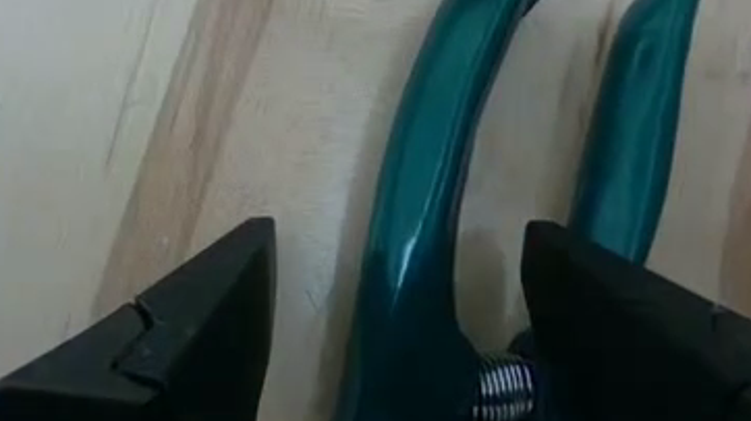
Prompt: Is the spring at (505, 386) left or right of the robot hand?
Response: right

